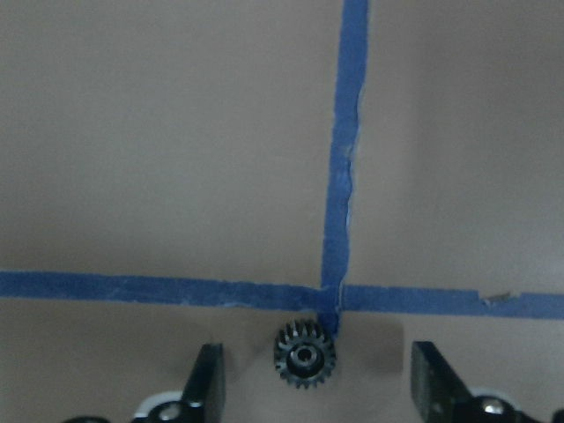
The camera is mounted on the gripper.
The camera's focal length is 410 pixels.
**In the actual world, the point at [497, 115] is how far from the point at [293, 392]? Report lengths in centimeters. Tell me briefly.**
They're about 12.6 cm apart.

**At what distance from the camera does the point at [293, 392] appear? Report lengths in centimeters. Tell me briefly.**
It's about 15.6 cm away.

**Check whether the distance from the camera to the point at [113, 381] exceeds 6 cm. True or false?**
true

**Range to the point at [379, 341]? Report lengths in centimeters. Tell me briefly.**
15.4 cm from the camera.

